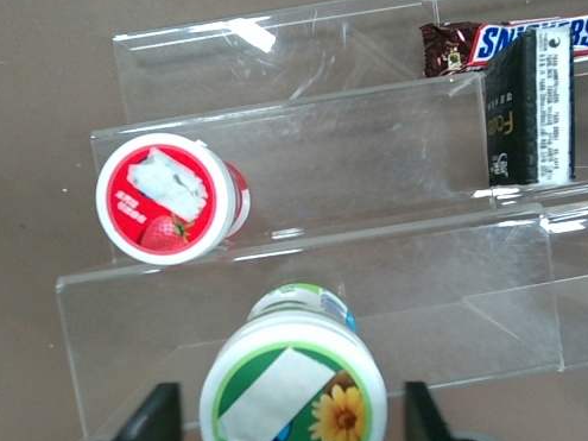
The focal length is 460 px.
Q1. From the camera, how far is pixel (226, 410)?
A1. 127 mm.

Q2. From the camera, how far is pixel (17, 134)?
A2. 370 mm.

Q3. From the camera, how far is pixel (106, 335)?
A3. 216 mm.

Q4. From the camera, how far is pixel (201, 366)?
A4. 217 mm.

Q5. From the camera, how far is pixel (195, 5)?
A5. 362 mm.

Q6. From the camera, how far is pixel (279, 8)?
A6. 359 mm.

